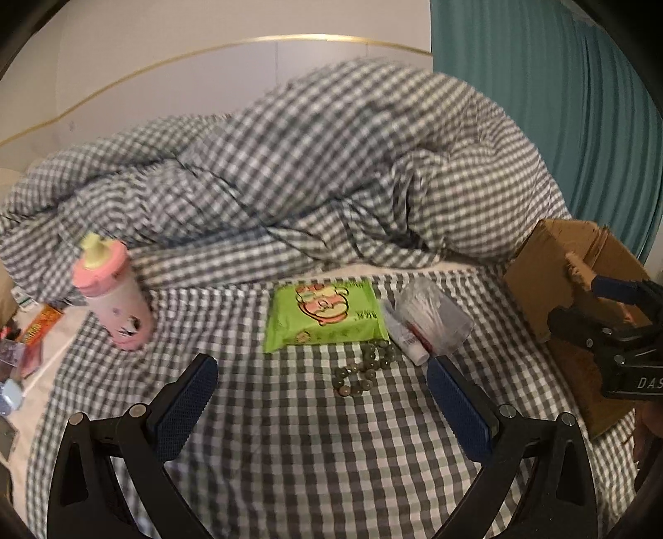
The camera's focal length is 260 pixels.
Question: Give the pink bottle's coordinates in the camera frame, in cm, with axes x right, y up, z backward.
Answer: (-24.3, 0.7, -20.9)

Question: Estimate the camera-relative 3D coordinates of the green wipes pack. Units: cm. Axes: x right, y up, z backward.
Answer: (2.0, -3.1, -28.7)

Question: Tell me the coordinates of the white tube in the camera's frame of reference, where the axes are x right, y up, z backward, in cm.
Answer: (9.4, -6.2, -28.7)

